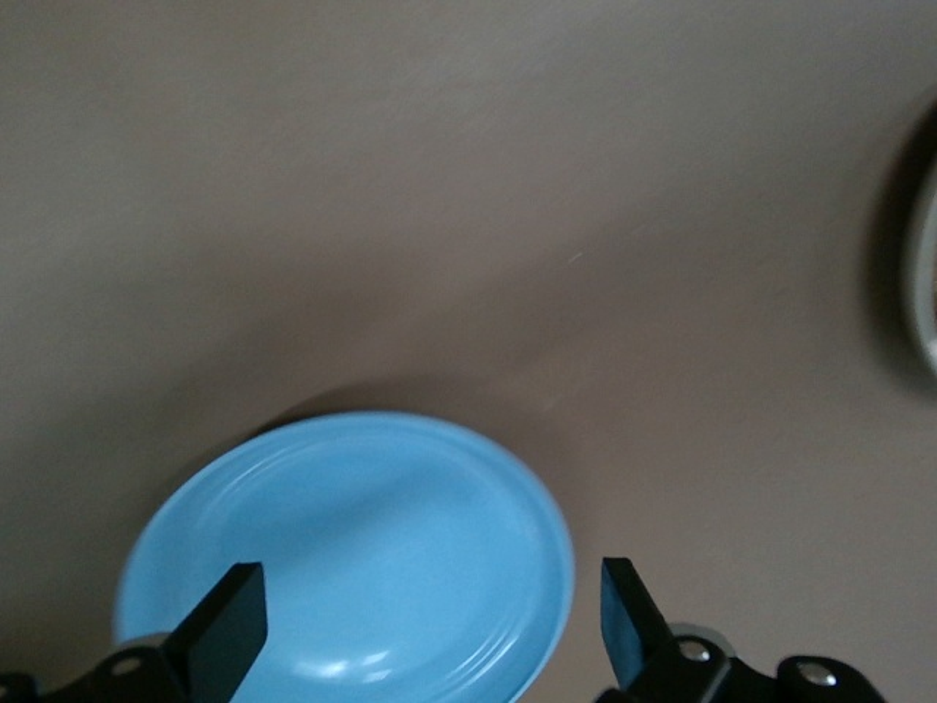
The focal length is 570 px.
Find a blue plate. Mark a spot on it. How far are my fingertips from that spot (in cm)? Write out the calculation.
Where the fingertips would meet: pixel (437, 572), depth ≈ 16.4 cm
Blue plate: pixel (415, 549), depth ≈ 27.5 cm
Ahead = object depth - fingertip depth = 27.5 - 16.4 = 11.1 cm
Right of the fingertips ≈ -1.8 cm
Down from the fingertips ≈ 3.1 cm
Straight-line distance = √(ahead² + right² + down²) = √(11.1² + (-1.8)² + 3.1²) = 11.7 cm
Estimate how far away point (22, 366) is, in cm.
22.1
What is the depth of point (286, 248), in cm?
23.1
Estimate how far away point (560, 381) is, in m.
0.276
